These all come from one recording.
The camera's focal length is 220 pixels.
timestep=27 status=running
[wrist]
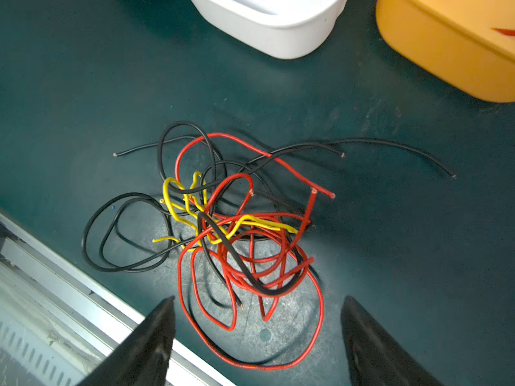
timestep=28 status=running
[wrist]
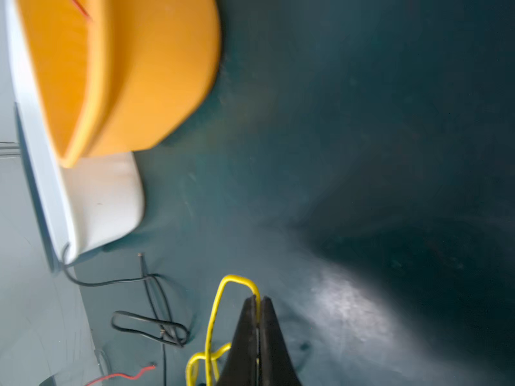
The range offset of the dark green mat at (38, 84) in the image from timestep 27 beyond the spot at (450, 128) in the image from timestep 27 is 8.4 cm.
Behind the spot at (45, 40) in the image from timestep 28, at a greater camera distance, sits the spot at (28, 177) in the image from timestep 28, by 22.3 cm.
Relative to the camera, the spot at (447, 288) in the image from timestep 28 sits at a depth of 7.6 cm.
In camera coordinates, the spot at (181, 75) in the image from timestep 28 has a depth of 10.9 cm.
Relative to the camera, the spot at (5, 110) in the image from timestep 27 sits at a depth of 27.1 cm.
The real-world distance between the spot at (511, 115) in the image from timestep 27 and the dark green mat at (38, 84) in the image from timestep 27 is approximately 48.2 cm.
